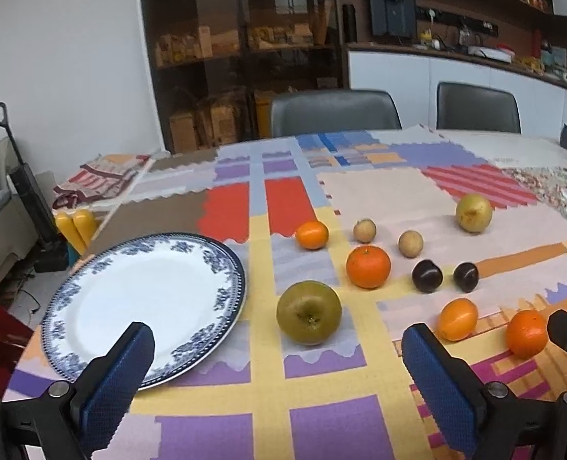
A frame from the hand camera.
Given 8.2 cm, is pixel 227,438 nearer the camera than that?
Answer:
No
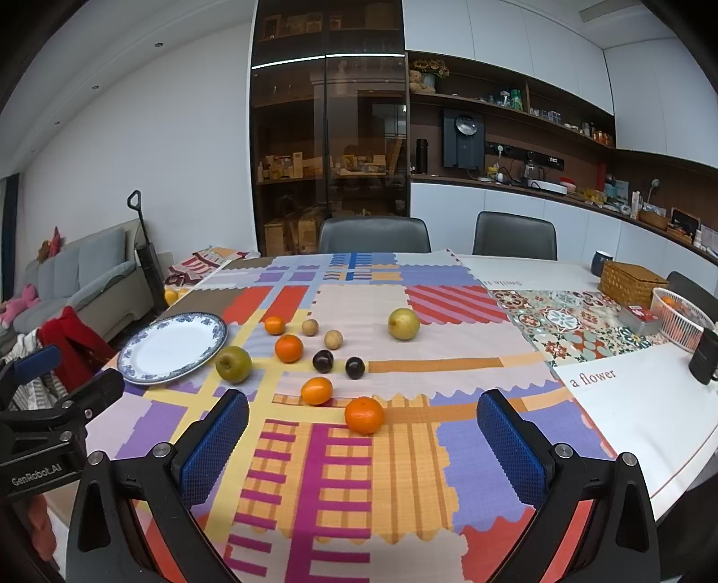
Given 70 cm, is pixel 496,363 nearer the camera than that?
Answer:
Yes
